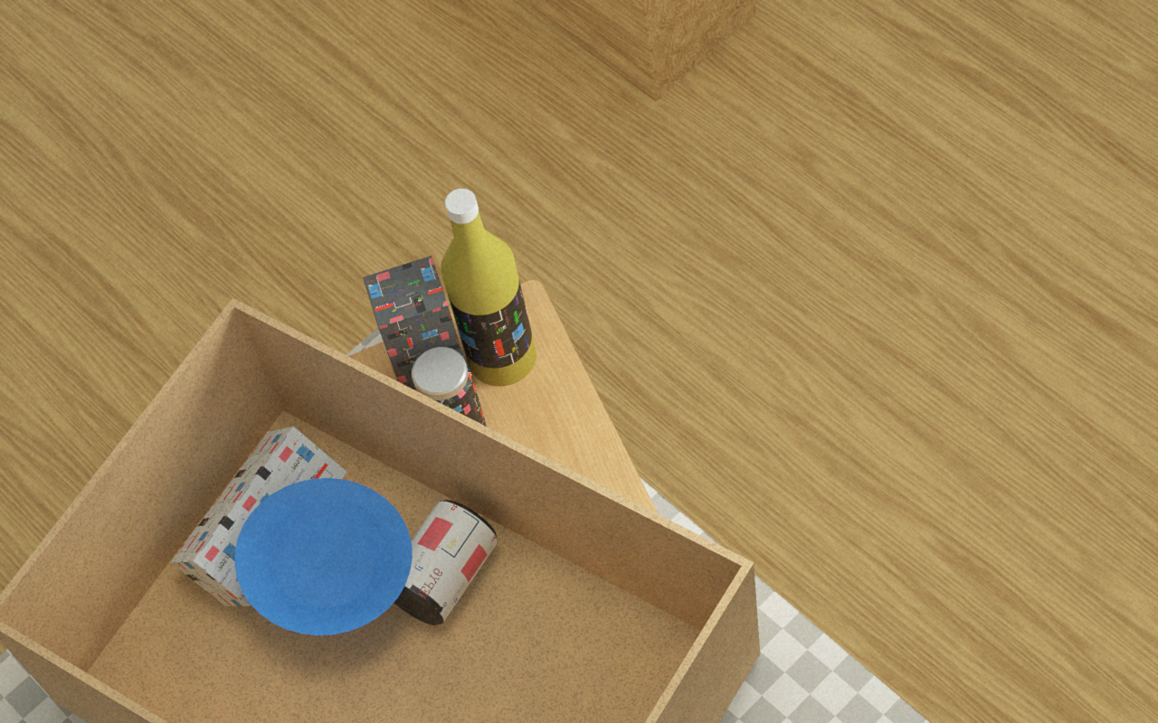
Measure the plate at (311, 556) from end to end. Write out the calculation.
True size ≈ 17.7 cm
Edges: (234, 556), (412, 556)
Size in the image = 412 - 234 = 178 px
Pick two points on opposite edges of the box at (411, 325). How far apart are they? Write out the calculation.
True size ≈ 7.3 cm
Edges: (381, 335), (450, 313)
Size in the image = sqrt((450 - 381)^2 + (335 - 313)^2) = 72 px
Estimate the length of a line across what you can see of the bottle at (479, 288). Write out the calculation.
True size ≈ 7.4 cm
Edges: (448, 297), (517, 277)
Size in the image = sqrt((517 - 448)^2 + (297 - 277)^2) = 72 px
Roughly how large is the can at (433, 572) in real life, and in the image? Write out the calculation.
True size ≈ 12.2 cm
Edges: (406, 612), (474, 512)
Size in the image = sqrt((474 - 406)^2 + (612 - 512)^2) = 121 px
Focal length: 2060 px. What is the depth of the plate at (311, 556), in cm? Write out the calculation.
Distance = focal length * true size / size in the image = 2060 * 17.7 / 178 = 204.8 cm
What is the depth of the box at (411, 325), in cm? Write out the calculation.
Distance = focal length * true size / size in the image = 2060 * 7.3 / 72 = 208.9 cm
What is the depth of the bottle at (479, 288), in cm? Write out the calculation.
Distance = focal length * true size / size in the image = 2060 * 7.4 / 72 = 211.7 cm
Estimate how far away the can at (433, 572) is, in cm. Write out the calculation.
Distance = focal length * true size / size in the image = 2060 * 12.2 / 121 = 207.7 cm
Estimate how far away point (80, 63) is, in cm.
350.2
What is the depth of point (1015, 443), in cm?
296.4
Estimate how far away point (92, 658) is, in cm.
212.4
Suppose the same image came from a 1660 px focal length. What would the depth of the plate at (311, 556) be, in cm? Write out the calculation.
Distance = focal length * true size / size in the image = 1660 * 17.7 / 178 = 165.1 cm
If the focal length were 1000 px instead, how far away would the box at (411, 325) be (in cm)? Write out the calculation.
Distance = focal length * true size / size in the image = 1000 * 7.3 / 72 = 101.4 cm
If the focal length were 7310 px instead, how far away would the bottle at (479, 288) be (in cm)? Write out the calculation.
Distance = focal length * true size / size in the image = 7310 * 7.4 / 72 = 751.3 cm
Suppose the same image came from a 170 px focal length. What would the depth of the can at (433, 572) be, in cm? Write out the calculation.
Distance = focal length * true size / size in the image = 170 * 12.2 / 121 = 17.1 cm
